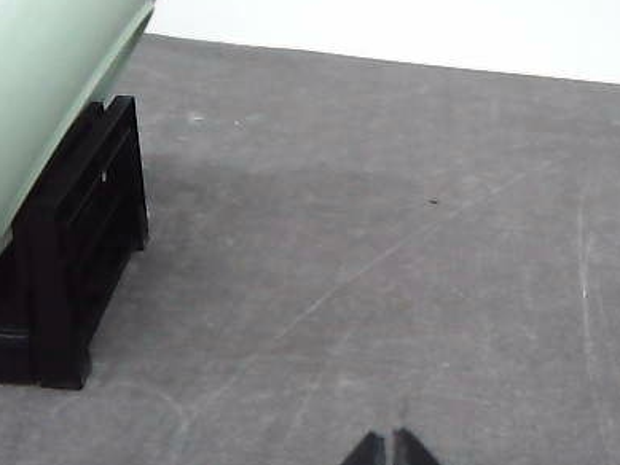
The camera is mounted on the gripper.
1. Which has more distance from the camera: the spot @ (8, 126) or point (574, 330)?
point (574, 330)
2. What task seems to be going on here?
No clear task can be made out, as the gripper is empty and pointing at a mostly bare grey surface.
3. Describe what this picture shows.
A scuffed grey surface fills most of the view, with a pale green object and a black rack-like frame at the left, a white area at the top, and dark gripper tips at the bottom edge.
4. Find the depth of point (359, 376). In mm, please. Leave out the unit.
306
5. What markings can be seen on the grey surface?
It has faint, pale scratch-like lines and scuffs, along with a few small specks.
6. Camera-to-point (220, 462) range? In mm, please. Leave out the unit.
263
